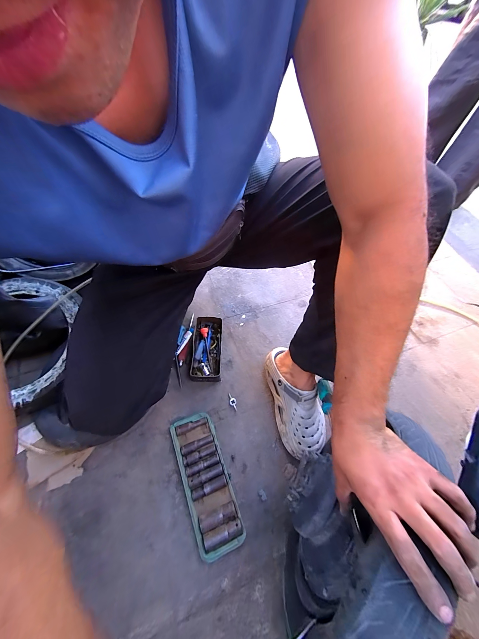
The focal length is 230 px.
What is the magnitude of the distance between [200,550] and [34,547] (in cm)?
37.6

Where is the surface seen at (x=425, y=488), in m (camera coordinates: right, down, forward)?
(0.196, 0.178, 0.247)

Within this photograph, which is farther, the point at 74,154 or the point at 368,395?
the point at 368,395

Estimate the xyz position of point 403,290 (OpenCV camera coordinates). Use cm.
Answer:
(16.5, -2.9, 23.6)

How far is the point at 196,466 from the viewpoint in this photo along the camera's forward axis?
542 millimetres

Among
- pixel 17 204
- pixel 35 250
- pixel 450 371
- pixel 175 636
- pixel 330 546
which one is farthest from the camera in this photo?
pixel 450 371

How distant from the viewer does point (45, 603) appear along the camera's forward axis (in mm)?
203

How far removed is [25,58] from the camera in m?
0.07

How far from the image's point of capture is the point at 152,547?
0.48 metres

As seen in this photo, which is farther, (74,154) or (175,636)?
(175,636)

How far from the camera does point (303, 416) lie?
566 mm

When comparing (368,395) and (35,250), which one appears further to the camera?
(368,395)

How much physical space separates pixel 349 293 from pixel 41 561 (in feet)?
1.32

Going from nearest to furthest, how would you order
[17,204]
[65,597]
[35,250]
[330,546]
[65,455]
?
[17,204]
[35,250]
[65,597]
[330,546]
[65,455]

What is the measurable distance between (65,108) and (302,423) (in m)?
0.62

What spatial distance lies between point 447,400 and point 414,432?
0.52 meters

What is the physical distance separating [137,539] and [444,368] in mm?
960

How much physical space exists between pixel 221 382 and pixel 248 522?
12.52 inches

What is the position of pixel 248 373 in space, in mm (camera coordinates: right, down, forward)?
(26, 161, 702)

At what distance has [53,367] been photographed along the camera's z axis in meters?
0.58

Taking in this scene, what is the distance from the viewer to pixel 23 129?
0.14 m

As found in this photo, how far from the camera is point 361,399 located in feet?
0.93

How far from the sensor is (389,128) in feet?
0.62
